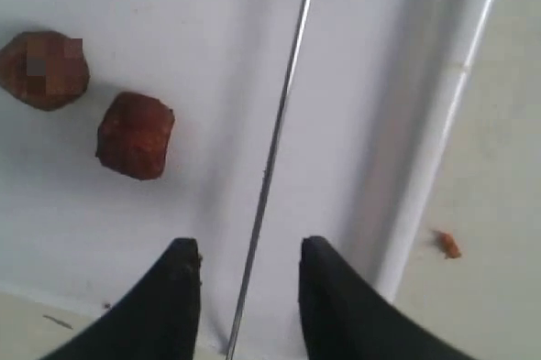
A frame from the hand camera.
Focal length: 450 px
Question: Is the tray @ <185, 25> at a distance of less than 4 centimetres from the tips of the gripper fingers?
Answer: No

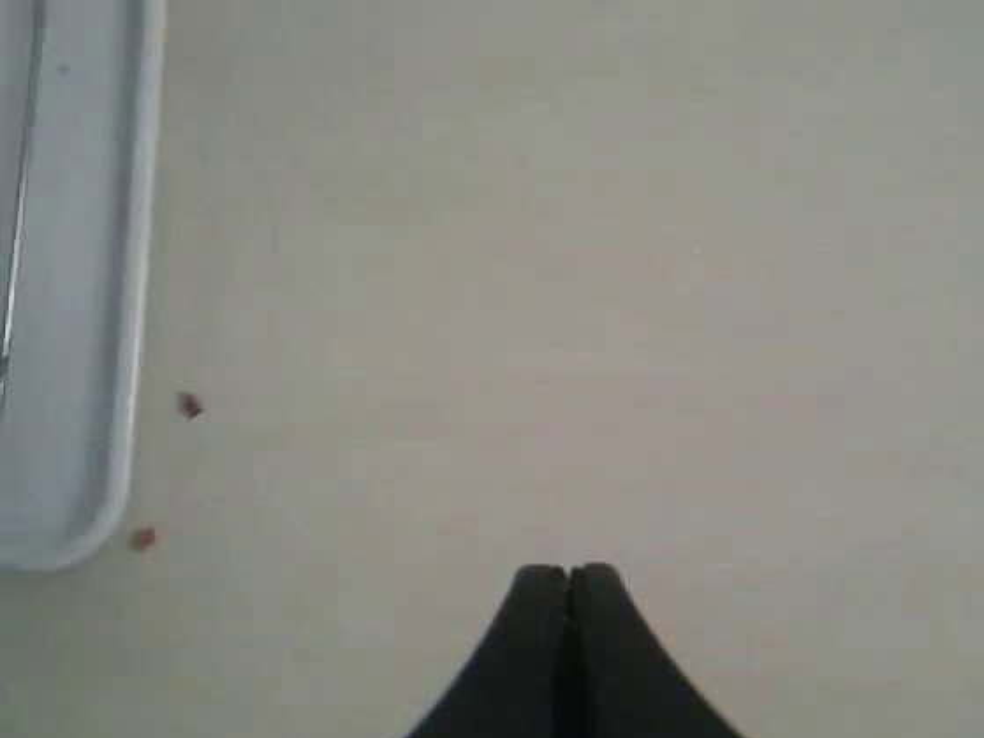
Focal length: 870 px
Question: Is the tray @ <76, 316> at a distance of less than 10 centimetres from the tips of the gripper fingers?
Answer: No

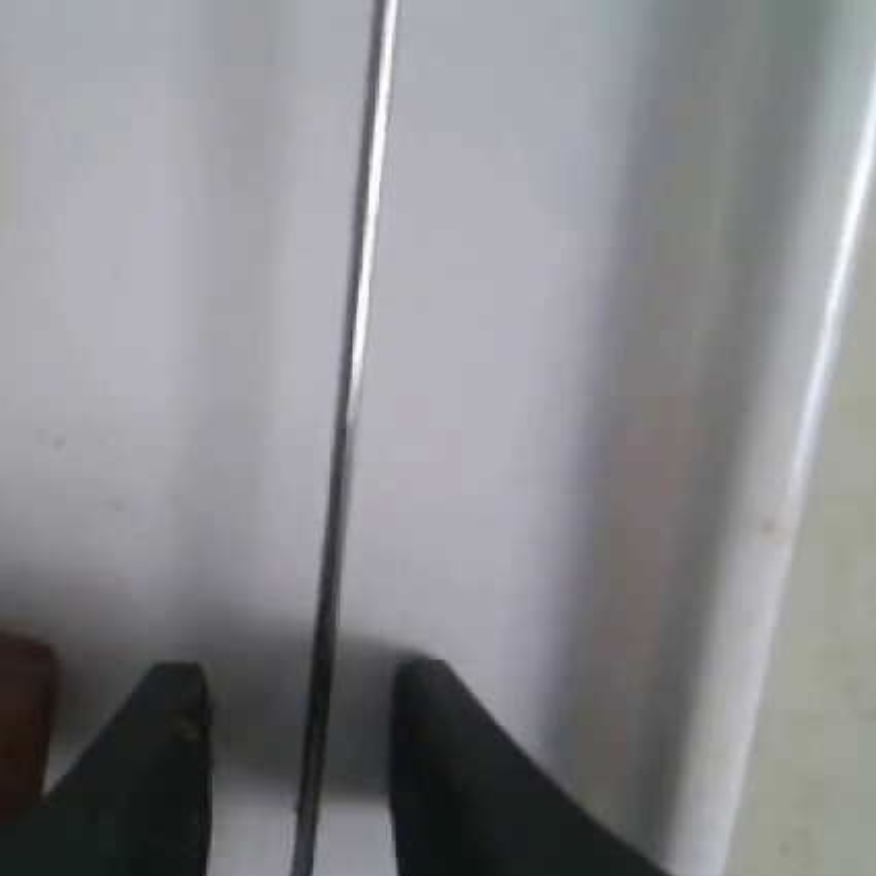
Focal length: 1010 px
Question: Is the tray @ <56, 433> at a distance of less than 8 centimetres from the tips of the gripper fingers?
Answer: Yes

